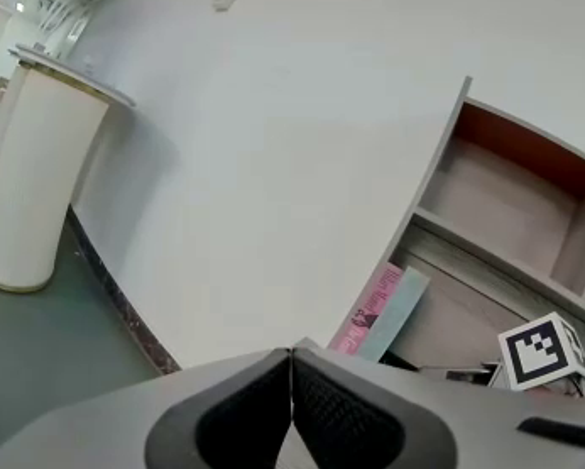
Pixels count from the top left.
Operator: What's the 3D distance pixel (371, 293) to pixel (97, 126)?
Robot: 97.1 centimeters
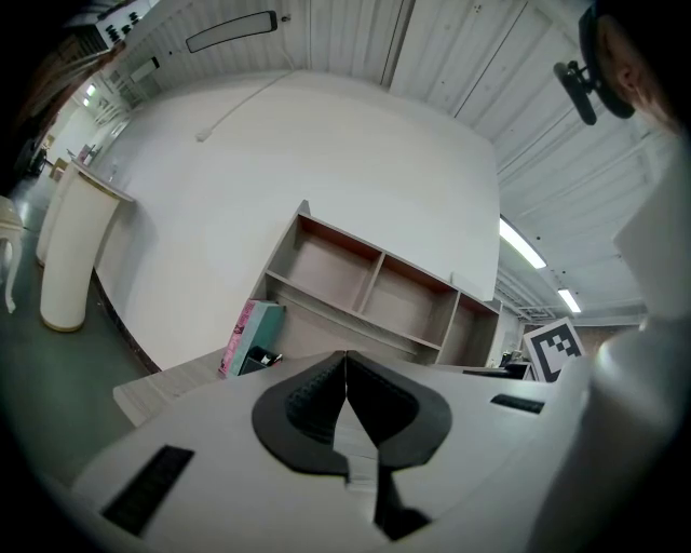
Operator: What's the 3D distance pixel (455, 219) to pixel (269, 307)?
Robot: 90.9 centimeters
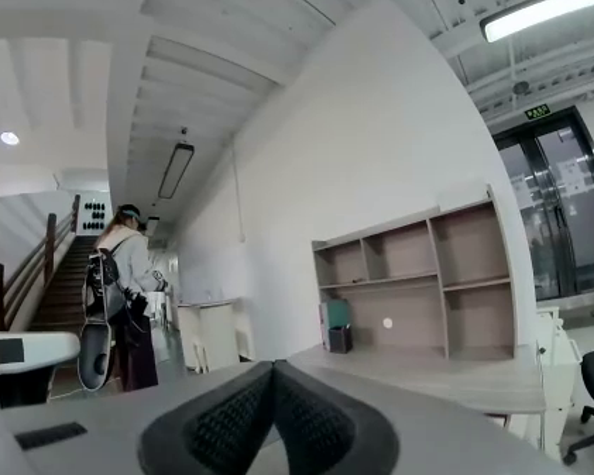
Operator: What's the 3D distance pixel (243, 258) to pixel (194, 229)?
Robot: 181.4 centimeters
